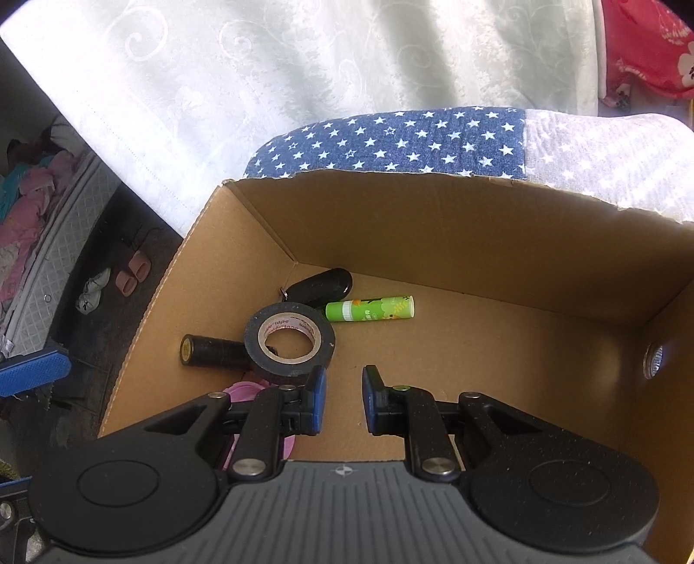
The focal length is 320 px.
### The black cylinder — depth (cm)? Round it. Digits only.
21

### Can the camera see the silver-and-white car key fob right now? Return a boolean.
false

### Let me know whether point (587,395) is farther from the camera than 10 centimeters. Return a boolean.
true

### Guess how far the cardboard box located at (433,226) is from the lens. Give it in cm. Round it. Digits only.
17

### Is there a green glue stick in view? Return a boolean.
true

